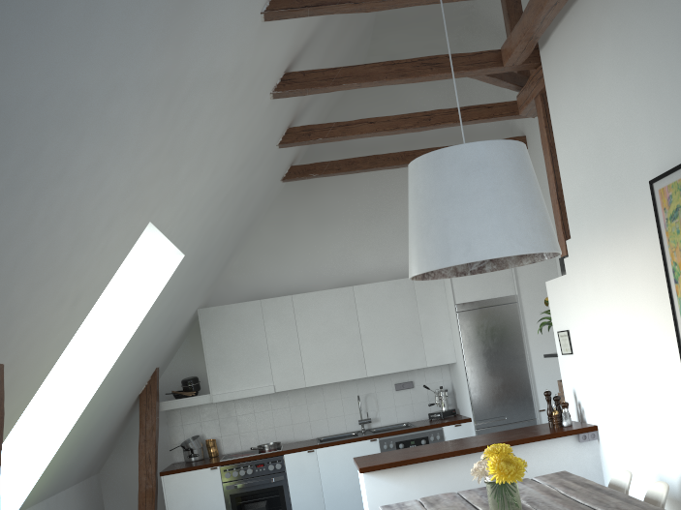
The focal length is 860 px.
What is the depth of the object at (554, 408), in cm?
633.3
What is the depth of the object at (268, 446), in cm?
832.5
